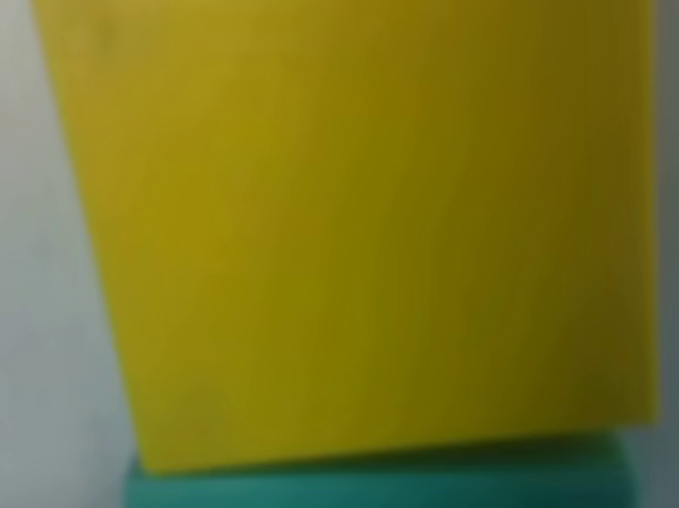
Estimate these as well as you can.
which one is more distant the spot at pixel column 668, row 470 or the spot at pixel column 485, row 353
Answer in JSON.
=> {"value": "spot at pixel column 668, row 470"}
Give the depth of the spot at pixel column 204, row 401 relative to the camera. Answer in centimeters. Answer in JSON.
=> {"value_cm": 8.7}
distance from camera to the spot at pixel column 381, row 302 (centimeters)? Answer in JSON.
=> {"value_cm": 8.4}
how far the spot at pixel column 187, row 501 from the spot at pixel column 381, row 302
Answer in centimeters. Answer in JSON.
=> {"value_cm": 2.4}
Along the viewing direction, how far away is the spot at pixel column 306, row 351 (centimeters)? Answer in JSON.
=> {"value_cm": 8.5}
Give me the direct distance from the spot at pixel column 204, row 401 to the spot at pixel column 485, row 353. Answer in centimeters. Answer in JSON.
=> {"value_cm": 2.3}
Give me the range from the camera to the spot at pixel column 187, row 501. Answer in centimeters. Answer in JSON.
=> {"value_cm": 9.1}
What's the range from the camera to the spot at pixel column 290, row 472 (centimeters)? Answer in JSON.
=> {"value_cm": 9.1}
